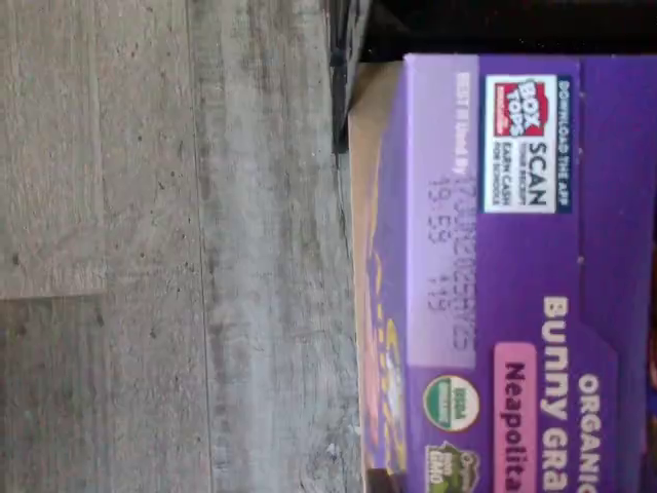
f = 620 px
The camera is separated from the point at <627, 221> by 11 cm.
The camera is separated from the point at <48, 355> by 37 cm.
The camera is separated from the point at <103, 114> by 38 cm.
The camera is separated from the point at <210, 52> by 38 cm.
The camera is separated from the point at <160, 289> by 38 cm.
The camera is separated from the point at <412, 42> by 30 cm.
